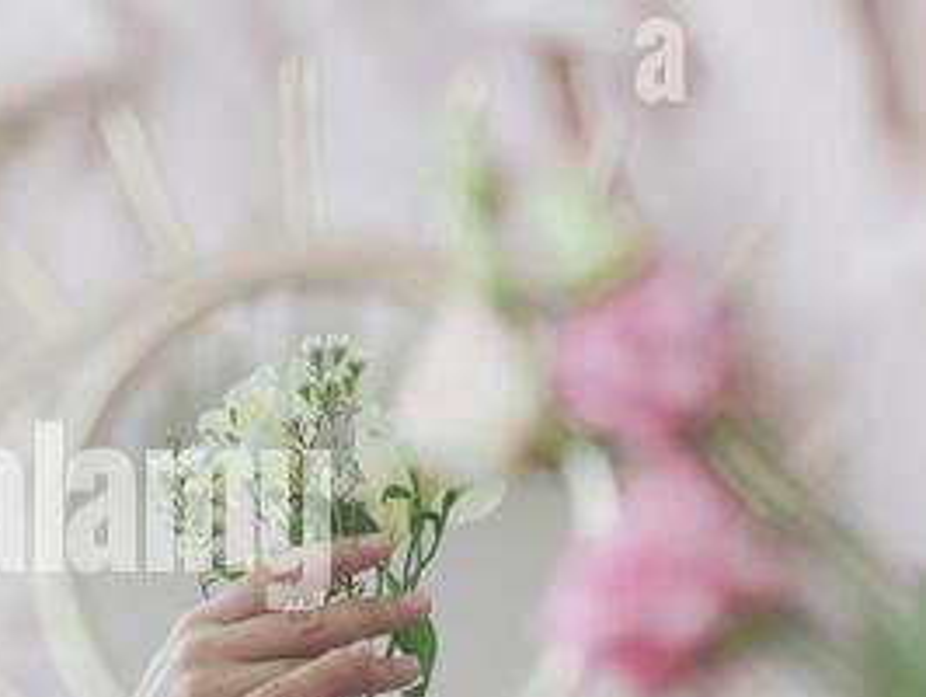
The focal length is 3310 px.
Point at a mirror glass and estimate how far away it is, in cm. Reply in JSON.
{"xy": [457, 580], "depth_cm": 126.1}
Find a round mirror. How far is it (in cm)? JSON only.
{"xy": [464, 583], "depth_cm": 126.0}
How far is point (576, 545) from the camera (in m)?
1.25
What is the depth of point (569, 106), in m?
1.29
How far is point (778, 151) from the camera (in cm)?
126.8
